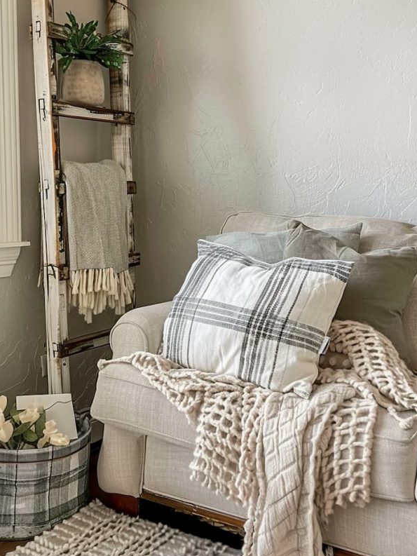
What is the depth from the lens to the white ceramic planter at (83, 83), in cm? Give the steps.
Opposite edges: (82, 60), (82, 106)
Actual size across the line of sight ≈ 17.2 cm
Size in the image = 106 - 60 = 46 px
Focal length ≈ 700 px
Depth = focal length · actual size / size in the image = 700 · 17.2 / 46 = 261.7 cm
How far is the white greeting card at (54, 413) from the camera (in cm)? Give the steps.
Opposite edges: (16, 408), (73, 408)
Actual size across the line of sight ≈ 18.3 cm
Size in the image = 73 - 16 = 57 px
Depth = focal length · actual size / size in the image = 700 · 18.3 / 57 = 224.7 cm
